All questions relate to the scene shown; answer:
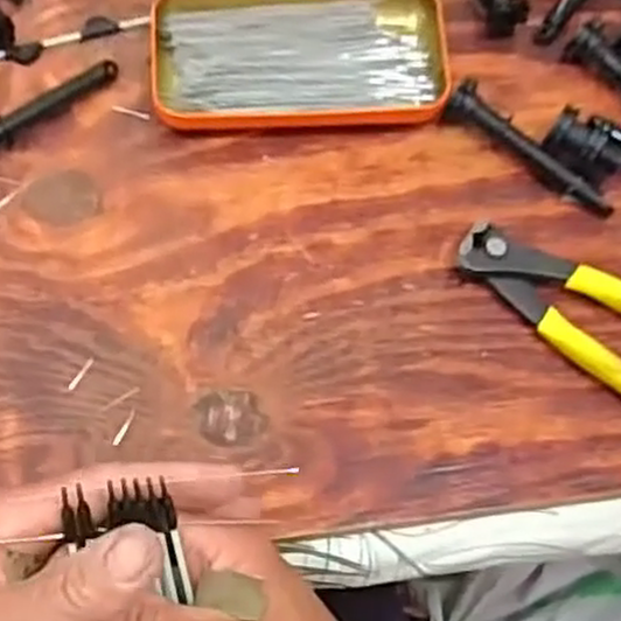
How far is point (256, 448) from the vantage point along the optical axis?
1.266 ft

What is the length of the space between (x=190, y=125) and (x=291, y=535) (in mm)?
210

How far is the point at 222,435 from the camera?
38.8 centimetres

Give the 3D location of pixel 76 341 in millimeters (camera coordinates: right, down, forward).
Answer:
(-109, 15, 399)

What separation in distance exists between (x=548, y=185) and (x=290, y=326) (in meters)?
0.153

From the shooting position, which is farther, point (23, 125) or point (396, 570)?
point (23, 125)

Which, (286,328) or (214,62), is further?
(214,62)

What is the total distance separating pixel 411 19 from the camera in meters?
0.488

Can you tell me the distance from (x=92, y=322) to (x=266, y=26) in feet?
0.610

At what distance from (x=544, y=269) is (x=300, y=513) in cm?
16.5

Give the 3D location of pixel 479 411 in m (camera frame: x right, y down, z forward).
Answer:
(0.076, 0.047, 0.402)

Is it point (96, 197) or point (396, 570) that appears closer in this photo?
point (396, 570)

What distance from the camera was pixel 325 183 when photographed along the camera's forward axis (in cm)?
45.1

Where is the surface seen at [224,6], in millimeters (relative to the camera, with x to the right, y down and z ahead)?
(-46, -153, 480)

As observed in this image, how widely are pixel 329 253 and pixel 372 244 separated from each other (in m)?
0.022

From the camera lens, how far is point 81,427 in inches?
15.04

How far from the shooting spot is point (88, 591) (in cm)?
25.2

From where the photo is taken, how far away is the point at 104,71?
0.460 metres

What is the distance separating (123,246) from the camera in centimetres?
42.4

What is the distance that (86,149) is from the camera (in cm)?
45.0

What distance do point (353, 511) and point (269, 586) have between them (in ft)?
0.299
